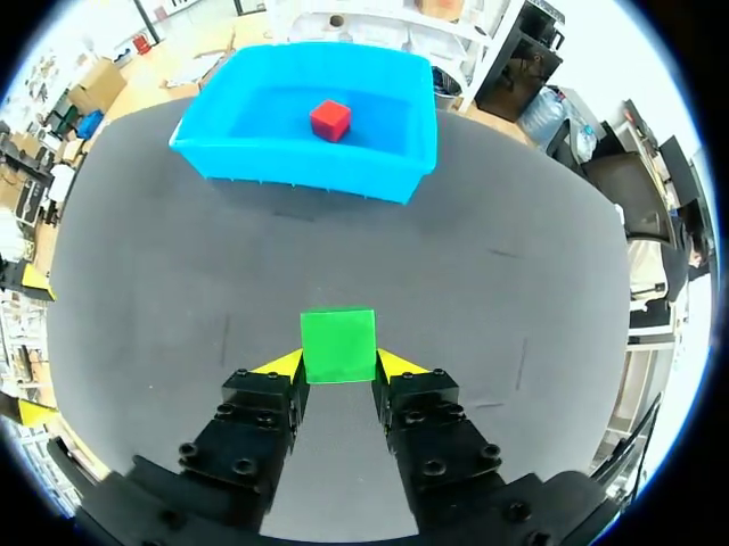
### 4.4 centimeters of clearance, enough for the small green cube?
Yes

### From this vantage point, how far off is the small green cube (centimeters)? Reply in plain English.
About 10.3 centimeters.

